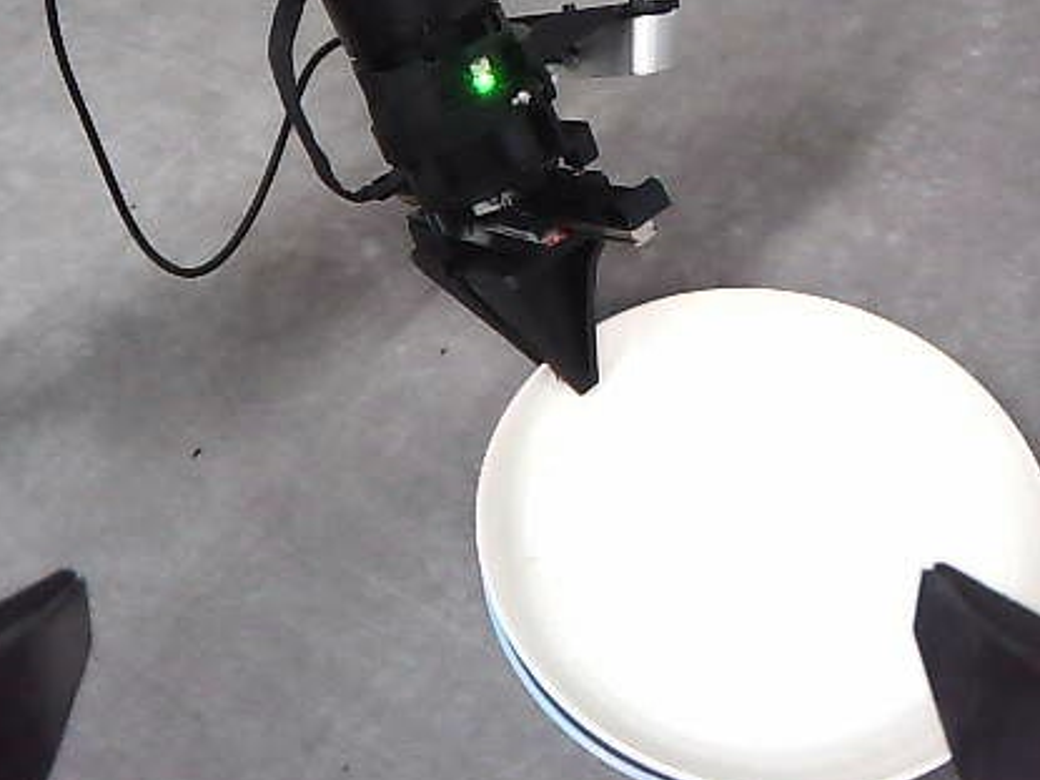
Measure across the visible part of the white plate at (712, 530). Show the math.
Physical span ≈ 20.1 cm
Edge pixels: (607, 743), (910, 334)
Span in pixels = √((910 - 607)² + (743 - 334)²) = 509 px
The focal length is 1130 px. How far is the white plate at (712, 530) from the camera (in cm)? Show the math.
Distance = focal length × physical span / span in pixels = 1130 × 20.1 / 509 = 44.6 cm
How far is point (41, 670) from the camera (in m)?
0.11
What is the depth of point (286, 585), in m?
0.47
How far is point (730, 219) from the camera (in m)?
0.55
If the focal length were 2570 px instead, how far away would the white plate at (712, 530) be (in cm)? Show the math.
Distance = focal length × physical span / span in pixels = 2570 × 20.1 / 509 = 101.5 cm
